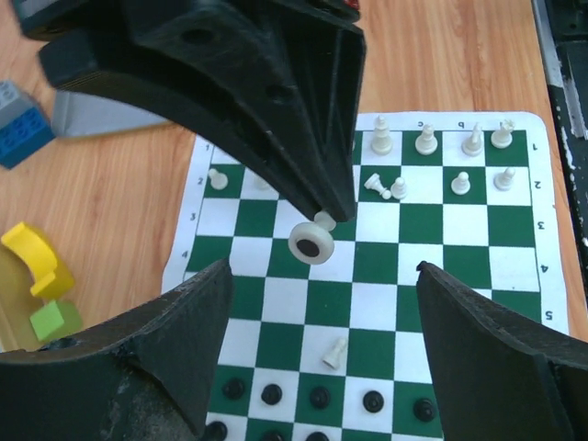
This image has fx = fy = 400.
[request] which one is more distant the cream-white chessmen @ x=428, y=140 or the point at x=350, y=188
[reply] the cream-white chessmen @ x=428, y=140
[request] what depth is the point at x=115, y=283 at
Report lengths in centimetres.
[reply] around 37.8 cm
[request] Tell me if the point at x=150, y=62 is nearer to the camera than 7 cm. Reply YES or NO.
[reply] NO
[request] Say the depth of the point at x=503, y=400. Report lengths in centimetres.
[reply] around 7.5 cm
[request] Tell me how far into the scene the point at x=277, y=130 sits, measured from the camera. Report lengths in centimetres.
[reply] around 13.3 cm
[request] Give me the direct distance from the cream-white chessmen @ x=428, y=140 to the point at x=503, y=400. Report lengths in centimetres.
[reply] around 29.9 cm
